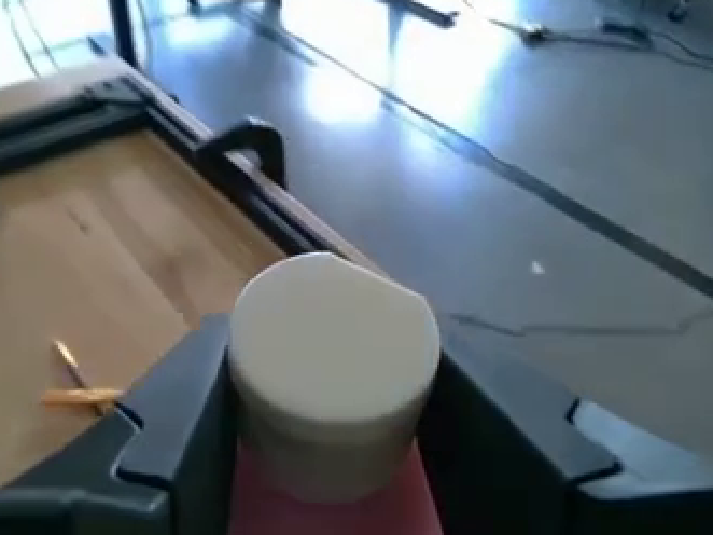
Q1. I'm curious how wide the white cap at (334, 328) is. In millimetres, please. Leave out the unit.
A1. 23

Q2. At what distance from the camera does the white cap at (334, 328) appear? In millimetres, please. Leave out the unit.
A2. 87

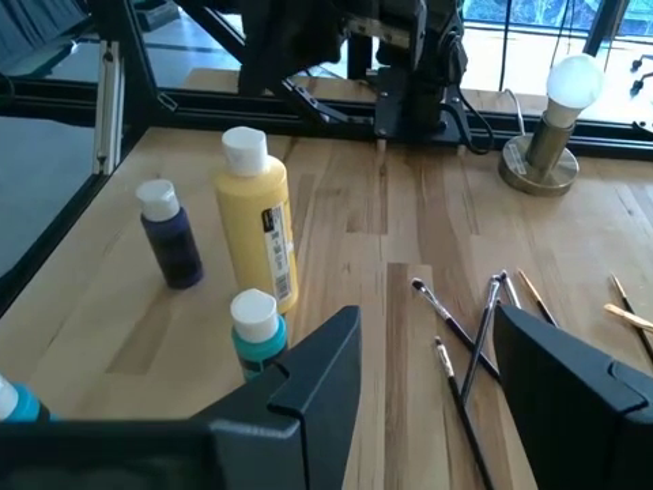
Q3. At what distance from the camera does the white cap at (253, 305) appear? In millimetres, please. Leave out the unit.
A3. 267

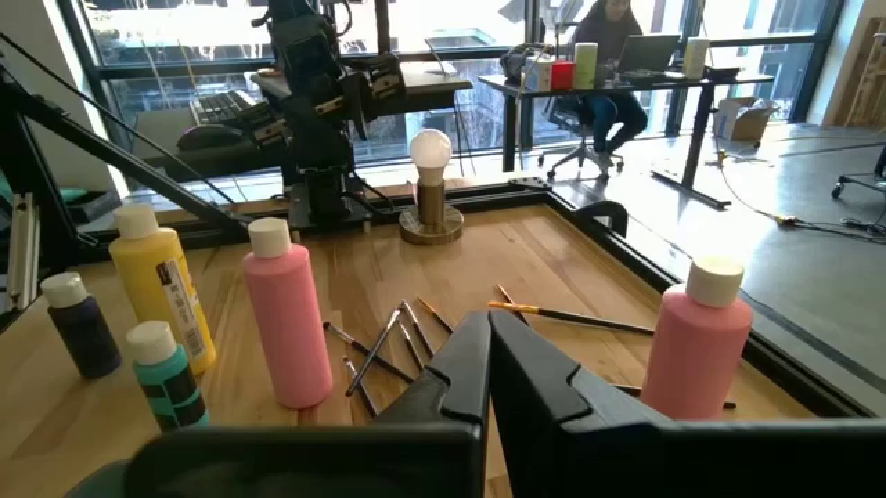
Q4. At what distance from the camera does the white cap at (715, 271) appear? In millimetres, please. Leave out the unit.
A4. 249

